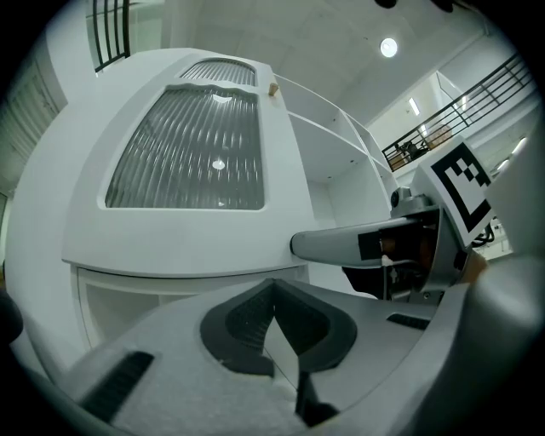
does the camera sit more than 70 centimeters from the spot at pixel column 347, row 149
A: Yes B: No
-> B: No
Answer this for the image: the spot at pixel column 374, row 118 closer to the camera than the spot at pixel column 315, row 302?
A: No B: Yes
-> A: No
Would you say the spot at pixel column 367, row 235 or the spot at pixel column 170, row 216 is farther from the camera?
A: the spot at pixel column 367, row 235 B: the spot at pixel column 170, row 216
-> B: the spot at pixel column 170, row 216
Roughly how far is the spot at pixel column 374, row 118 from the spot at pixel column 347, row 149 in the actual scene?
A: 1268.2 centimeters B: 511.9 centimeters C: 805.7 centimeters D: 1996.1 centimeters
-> B: 511.9 centimeters
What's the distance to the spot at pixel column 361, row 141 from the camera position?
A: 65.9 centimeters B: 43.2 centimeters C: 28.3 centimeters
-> B: 43.2 centimeters
